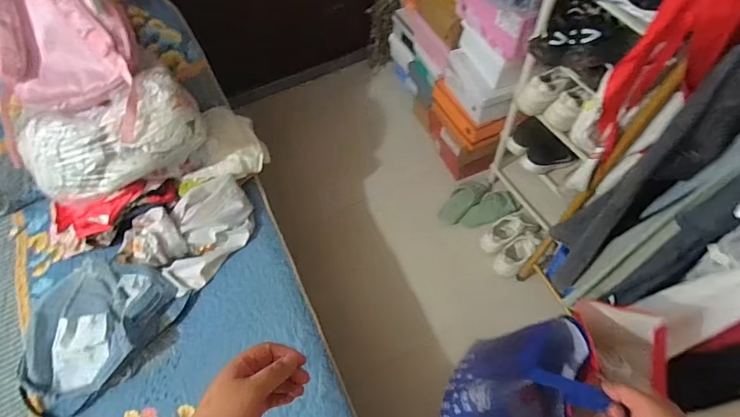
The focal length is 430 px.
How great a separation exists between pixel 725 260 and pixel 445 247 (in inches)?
41.07

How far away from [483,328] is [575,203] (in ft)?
2.204

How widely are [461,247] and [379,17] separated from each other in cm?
104.4

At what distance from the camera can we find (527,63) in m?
1.198

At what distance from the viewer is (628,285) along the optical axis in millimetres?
929

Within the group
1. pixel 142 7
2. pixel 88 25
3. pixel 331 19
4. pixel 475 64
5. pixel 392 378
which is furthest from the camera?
pixel 331 19

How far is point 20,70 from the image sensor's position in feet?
3.281

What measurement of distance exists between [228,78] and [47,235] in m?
0.843

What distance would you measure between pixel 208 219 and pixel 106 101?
0.382 m

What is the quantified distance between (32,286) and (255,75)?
1.070 m

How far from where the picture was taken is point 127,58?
107.8cm

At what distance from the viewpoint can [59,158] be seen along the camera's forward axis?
41.75 inches

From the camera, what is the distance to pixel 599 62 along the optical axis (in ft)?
3.296

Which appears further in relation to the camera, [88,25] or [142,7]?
[142,7]

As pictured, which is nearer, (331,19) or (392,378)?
(392,378)

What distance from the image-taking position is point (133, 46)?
1.099 m

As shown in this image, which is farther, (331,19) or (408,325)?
(331,19)

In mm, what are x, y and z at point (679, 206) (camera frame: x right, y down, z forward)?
(541, -3, 745)

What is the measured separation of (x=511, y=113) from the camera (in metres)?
1.384

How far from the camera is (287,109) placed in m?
1.649

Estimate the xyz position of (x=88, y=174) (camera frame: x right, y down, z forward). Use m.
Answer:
(-0.693, -0.083, 1.087)

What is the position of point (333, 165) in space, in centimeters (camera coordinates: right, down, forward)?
(-14.4, -17.1, 172.1)

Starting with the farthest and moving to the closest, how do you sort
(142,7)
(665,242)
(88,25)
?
(142,7) > (88,25) > (665,242)
